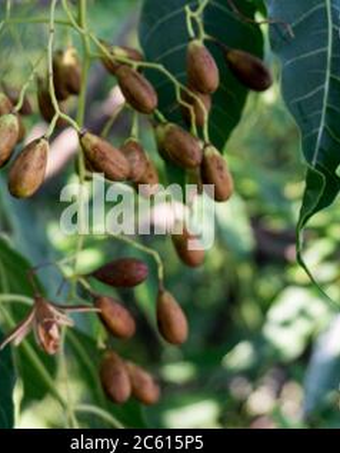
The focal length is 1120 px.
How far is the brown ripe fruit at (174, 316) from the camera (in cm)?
40.2
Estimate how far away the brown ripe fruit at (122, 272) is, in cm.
39.7
